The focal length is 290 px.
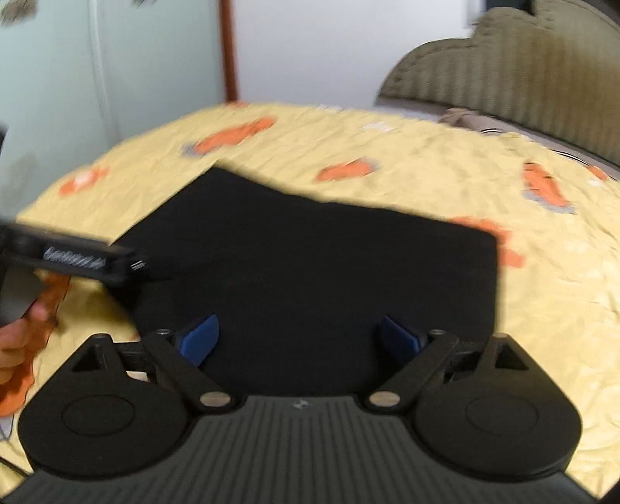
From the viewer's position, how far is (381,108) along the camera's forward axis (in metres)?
1.146

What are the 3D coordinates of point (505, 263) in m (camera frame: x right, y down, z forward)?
(0.179, 0.010, 0.217)

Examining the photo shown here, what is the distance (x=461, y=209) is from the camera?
0.928 feet

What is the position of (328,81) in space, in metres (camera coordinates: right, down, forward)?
(0.088, -0.771, 1.136)

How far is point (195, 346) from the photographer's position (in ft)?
0.335

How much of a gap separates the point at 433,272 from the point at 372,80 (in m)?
1.188

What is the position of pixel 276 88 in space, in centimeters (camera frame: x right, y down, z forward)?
(-15.4, -78.3, 120.6)

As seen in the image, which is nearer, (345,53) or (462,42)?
(462,42)

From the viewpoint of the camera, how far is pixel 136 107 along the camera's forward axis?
2.551 feet

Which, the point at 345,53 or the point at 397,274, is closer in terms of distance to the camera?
the point at 397,274

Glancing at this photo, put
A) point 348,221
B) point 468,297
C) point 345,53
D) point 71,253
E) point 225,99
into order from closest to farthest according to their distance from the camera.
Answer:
point 71,253 → point 468,297 → point 348,221 → point 345,53 → point 225,99

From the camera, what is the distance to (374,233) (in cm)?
23.0

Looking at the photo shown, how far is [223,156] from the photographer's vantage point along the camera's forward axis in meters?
0.371

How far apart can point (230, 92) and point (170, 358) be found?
1482 millimetres

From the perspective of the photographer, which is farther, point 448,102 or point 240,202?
point 448,102

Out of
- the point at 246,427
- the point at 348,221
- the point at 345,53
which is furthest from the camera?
the point at 345,53

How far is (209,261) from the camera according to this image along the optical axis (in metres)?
0.210

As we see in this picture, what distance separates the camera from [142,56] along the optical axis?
0.708 m

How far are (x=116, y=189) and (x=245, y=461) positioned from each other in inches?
15.23

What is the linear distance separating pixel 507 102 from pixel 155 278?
140.8 cm

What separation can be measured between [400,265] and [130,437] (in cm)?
19.3

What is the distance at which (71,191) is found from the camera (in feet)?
1.054
